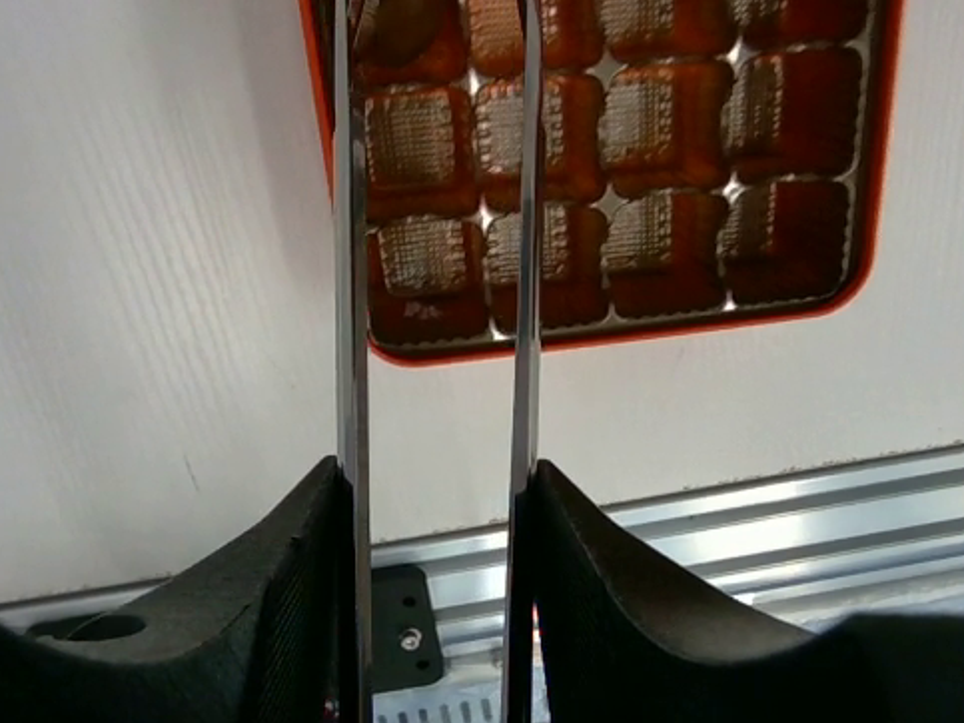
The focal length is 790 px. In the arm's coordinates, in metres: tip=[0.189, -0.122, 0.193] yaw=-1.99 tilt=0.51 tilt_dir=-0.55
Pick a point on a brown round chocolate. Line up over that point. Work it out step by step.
Brown round chocolate: pixel (414, 4)
Going straight down, the gripper lands at: (411, 289)
Error right in the picture ~ 0.002 m
Error up in the picture ~ 0.093 m
Picture right, in the arm's axes = (cos(yaw), sin(yaw)) = (cos(-1.99), sin(-1.99)) = (-0.407, -0.913)
Picture up, in the arm's axes = (-sin(yaw), cos(yaw)) = (0.913, -0.407)
Move = error right * picture right + error up * picture up = 0.002 * (-0.407, -0.913) + 0.093 * (0.913, -0.407) = (0.084, -0.040) m
New position = tip + move = (0.189, -0.122) + (0.084, -0.040) = (0.273, -0.162) m
Distance to move = sqrt(0.084**2 + (-0.040)**2) = 0.093 m
Lined up before the move (within 0.02 m)? 0.093 >= 0.02, so no
